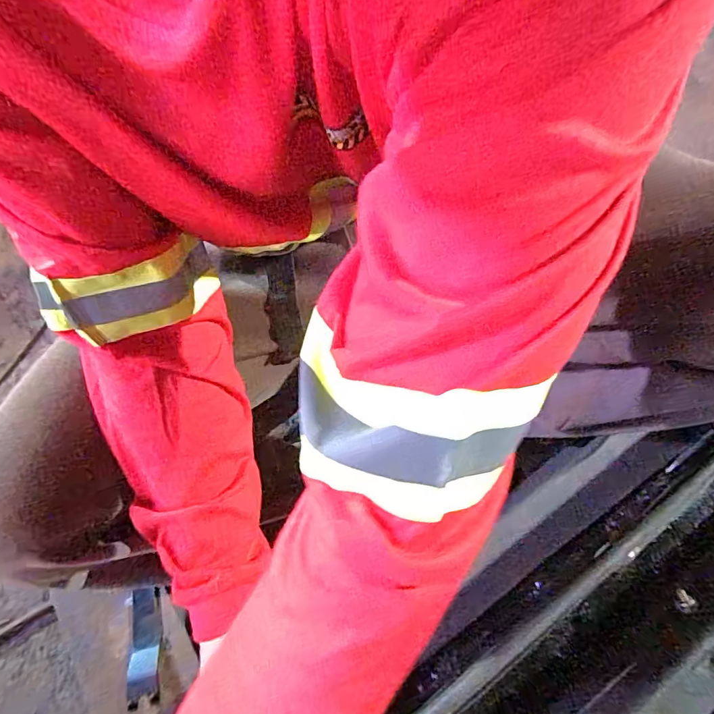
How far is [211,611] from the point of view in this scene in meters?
0.336

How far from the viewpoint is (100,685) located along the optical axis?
45.0 centimetres

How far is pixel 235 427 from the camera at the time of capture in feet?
1.189

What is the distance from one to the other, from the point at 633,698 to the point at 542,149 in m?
0.394

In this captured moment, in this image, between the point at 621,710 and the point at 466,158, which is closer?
the point at 466,158

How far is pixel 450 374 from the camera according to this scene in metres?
0.139

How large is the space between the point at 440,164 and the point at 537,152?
2.8cm

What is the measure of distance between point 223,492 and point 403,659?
0.212 m

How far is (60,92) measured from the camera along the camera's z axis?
0.714 feet

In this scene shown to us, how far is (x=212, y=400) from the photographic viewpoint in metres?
0.347

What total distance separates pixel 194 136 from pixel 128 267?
9.1 centimetres

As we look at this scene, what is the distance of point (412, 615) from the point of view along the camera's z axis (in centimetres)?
16.3

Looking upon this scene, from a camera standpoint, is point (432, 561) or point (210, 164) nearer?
point (432, 561)

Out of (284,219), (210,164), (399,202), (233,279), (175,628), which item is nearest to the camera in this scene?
(399,202)

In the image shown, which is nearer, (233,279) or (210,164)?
(210,164)

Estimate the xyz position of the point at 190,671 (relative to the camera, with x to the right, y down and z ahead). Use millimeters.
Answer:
(-158, 302, 448)

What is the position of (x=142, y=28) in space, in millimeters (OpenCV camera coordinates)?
(-88, -136, 194)

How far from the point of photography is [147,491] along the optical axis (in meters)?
0.343

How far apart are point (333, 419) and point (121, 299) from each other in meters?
0.211

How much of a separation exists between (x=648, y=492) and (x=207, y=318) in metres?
0.431

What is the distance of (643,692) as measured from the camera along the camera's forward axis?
0.314 m

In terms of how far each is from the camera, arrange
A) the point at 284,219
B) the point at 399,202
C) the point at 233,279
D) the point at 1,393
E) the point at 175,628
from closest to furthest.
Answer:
the point at 399,202 → the point at 284,219 → the point at 233,279 → the point at 175,628 → the point at 1,393

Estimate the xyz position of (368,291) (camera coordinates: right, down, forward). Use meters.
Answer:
(0.004, -0.022, 0.153)
